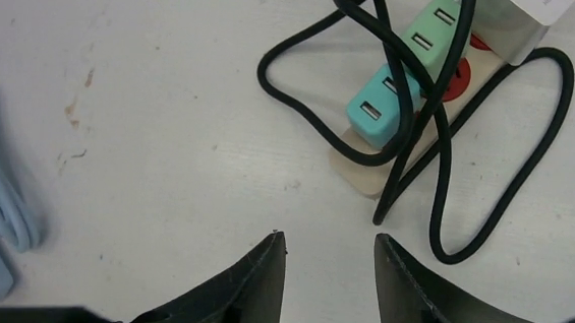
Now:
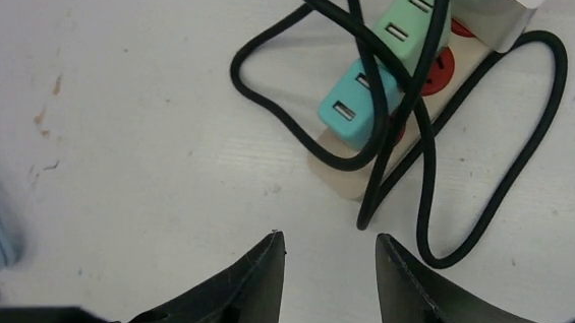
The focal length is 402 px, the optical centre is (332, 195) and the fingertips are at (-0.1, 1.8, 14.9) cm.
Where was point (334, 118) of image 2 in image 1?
[361, 117]
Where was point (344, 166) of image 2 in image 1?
[368, 162]
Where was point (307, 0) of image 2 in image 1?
[341, 7]
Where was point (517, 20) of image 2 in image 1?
[530, 37]
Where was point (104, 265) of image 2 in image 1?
[125, 251]
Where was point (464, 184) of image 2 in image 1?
[474, 186]
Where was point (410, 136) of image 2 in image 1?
[428, 138]
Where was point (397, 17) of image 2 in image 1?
[423, 28]
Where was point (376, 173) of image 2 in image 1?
[395, 170]
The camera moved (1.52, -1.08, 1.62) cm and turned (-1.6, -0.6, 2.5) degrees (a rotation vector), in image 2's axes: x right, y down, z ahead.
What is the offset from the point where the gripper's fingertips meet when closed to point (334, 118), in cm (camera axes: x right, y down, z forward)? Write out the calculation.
Match in image 1: (361, 117)
Lens distortion: small
Without the rotation = (361, 117) rotated by (1.6, 0.6, -2.5) degrees = (362, 104)
Disparity in x = 362 - 334 = 28 px
Pixels from centre = 362 - 332 = 30 px
Depth = (focal length * move right - pixels from centre * move ahead) / disparity = (402 * 1.52 - 30 * 1.62) / 28 = (611.04 - 48.6) / 28 = 562.44 / 28 = 20.1 cm
Right of the camera = (x - centre x) * depth / focal length = (334 - 332) * 20.1 / 402 = 0.1 cm
Down from the camera = (y - centre y) * depth / focal length = (118 - 195) * 20.1 / 402 = -3.9 cm
Offset = (right, down, depth) - fingertips = (0.1, -3.9, 20.1) - (-0.1, 1.8, 14.9) = (0.2, -5.7, 5.2) cm
Between the fingers? no
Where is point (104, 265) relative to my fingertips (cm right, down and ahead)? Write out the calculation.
Match in image 1: (125, 251)
Lens distortion: small
Without the rotation = (125, 251) rotated by (1.6, 0.6, -2.5) degrees = (133, 248)
Disparity in x = 133 - 104 = 29 px
Pixels from centre = 133 - 332 = -199 px
Depth = (focal length * move right - pixels from centre * move ahead) / disparity = (402 * 1.52 - (-199) * 1.62) / 29 = (611.04 - (-322.38)) / 29 = 933.42 / 29 = 32.2 cm
Right of the camera: about -18.5 cm
Down from the camera: about 5.7 cm
Offset = (right, down, depth) - fingertips = (-18.5, 5.7, 32.2) - (-0.1, 1.8, 14.9) = (-18.4, 3.9, 17.3) cm
Between the fingers? no
